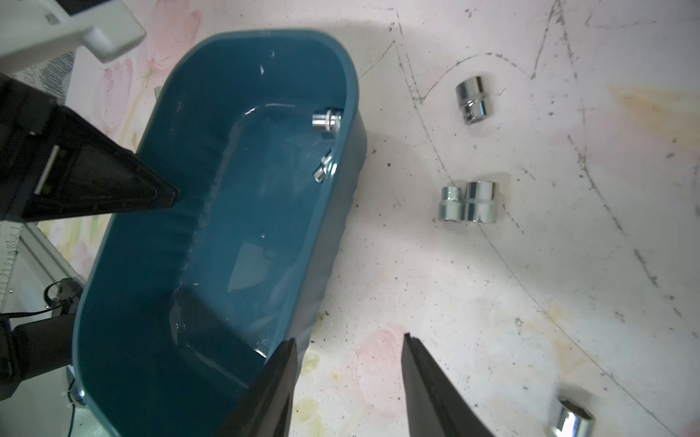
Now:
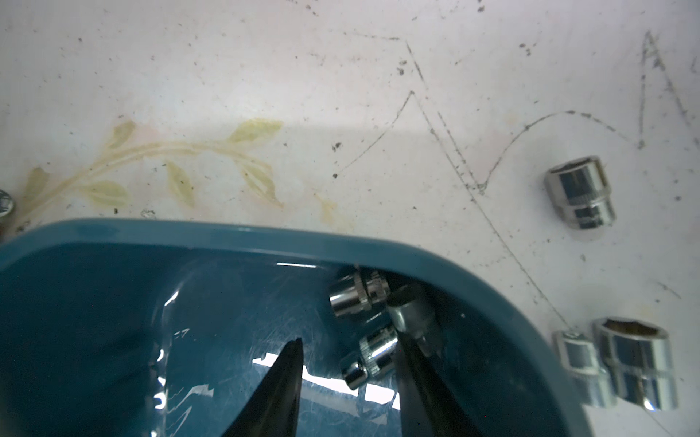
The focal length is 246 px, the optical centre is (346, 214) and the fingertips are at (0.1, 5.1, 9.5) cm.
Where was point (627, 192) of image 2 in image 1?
[516, 108]
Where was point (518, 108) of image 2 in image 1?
[455, 51]
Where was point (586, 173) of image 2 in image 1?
[469, 84]
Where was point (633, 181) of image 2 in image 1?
[522, 100]
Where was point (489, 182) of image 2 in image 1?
[426, 96]
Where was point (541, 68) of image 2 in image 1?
[476, 25]
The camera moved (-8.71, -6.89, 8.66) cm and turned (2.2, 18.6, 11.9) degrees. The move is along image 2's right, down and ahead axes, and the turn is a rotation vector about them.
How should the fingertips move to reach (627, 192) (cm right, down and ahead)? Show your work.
Same point in image 1: (516, 108)
Lens distortion: small
Corrected for the turn = (516, 108) rotated by (-2.2, -18.6, -11.9) degrees = (396, 112)
Parallax in x = 396 − 627 = -231 px
Pixels from centre = 396 − 346 = 50 px
Depth = (focal length × move right − pixels from centre × move ahead) / parallax = (246 × (-8.71) − 50 × 8.66) / (-231) = (-2142.66 − 433) / (-231) = -2575.66 / (-231) = 11.2 cm
Right of the camera ≈ 12.9 cm
Down from the camera ≈ -0.9 cm
From the fingertips = (right, down, depth) − fingertips = (12.9, -0.9, 11.2) − (0.1, 5.1, 9.5) = (12.8, -6.0, 1.7) cm
Would closing now pinch that exact spot? no
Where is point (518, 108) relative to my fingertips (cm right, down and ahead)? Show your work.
Same point in image 1: (455, 51)
Lens distortion: small
Corrected for the turn = (455, 51) rotated by (-2.2, -18.6, -11.9) degrees = (337, 64)
Parallax in x = 337 − 518 = -181 px
Pixels from centre = 337 − 346 = -9 px
Depth = (focal length × move right − pixels from centre × move ahead) / parallax = (246 × (-8.71) − (-9) × 8.66) / (-181) = (-2142.66 − (-77.94)) / (-181) = -2064.72 / (-181) = 11.4 cm
Right of the camera ≈ 8.0 cm
Down from the camera ≈ -4.6 cm
From the fingertips = (right, down, depth) − fingertips = (8.0, -4.6, 11.4) − (0.1, 5.1, 9.5) = (7.9, -9.7, 1.9) cm
Would closing now pinch that exact spot? no
